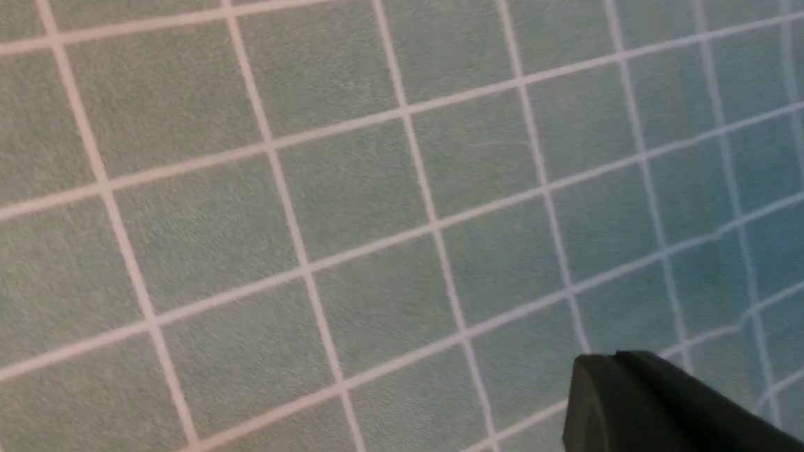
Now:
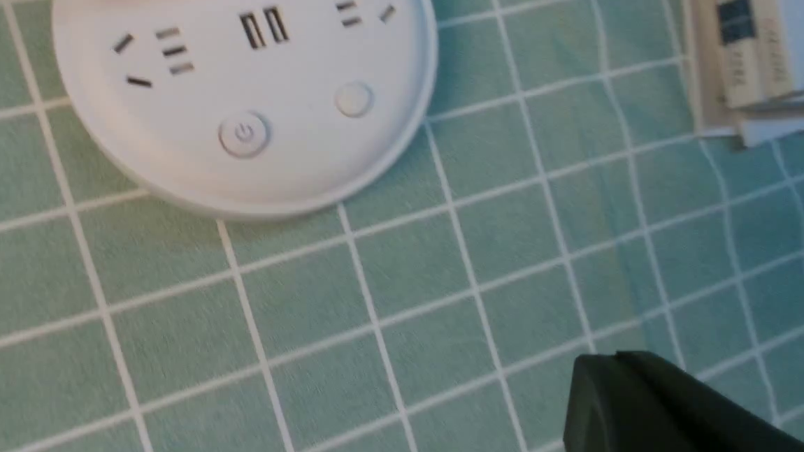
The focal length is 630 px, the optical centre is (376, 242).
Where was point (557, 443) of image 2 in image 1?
[595, 270]
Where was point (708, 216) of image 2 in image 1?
[771, 26]
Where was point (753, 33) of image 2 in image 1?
out of view
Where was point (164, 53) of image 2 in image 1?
out of view
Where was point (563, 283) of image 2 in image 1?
[618, 86]
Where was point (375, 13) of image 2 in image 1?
out of view
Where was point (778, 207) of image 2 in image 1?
out of view
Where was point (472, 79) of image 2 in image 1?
out of view
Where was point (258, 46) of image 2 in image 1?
out of view
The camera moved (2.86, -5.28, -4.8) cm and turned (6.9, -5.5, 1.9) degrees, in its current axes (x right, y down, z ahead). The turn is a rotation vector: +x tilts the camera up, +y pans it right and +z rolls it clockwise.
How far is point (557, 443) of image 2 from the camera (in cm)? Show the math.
Same point in image 1: (595, 270)
Lens distortion: small
Without the rotation = (595, 270) rotated by (-6.9, 5.5, -1.9) degrees = (671, 341)
Disparity in x = 671 − 557 = 114 px
Pixels from centre = 671 − 376 = 295 px
Depth = (focal length × move right − pixels from centre × move ahead) ÷ disparity = (630 × 2.86 − 295 × (-4.8)) ÷ 114 = (1801.8 − (-1416)) ÷ 114 = 3217.8 ÷ 114 = 28.2 cm
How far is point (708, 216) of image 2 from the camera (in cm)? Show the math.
Same point in image 1: (771, 26)
Lens distortion: small
Without the rotation = (771, 26) rotated by (-6.9, 5.5, -1.9) degrees = (838, 82)
Disparity in y = 82 − 216 = -134 px
Pixels from centre = 82 − 242 = -160 px
Depth = (focal length × move down − pixels from centre × move ahead) ÷ disparity = (630 × (-5.28) − (-160) × (-4.8)) ÷ (-134) = (-3326.4 − 768) ÷ (-134) = -4094.4 ÷ (-134) = 30.6 cm
